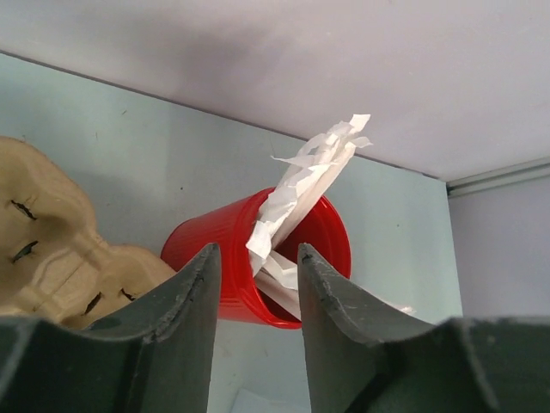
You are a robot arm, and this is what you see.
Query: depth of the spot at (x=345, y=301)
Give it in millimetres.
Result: ~88 mm.
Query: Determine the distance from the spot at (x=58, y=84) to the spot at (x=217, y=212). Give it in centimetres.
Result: ~19.3 cm.
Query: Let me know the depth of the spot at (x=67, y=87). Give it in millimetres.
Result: ~337 mm.
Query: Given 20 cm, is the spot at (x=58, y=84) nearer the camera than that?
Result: No.
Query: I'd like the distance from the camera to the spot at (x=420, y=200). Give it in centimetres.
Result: ~67.7 cm.
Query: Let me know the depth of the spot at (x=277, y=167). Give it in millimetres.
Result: ~479 mm.
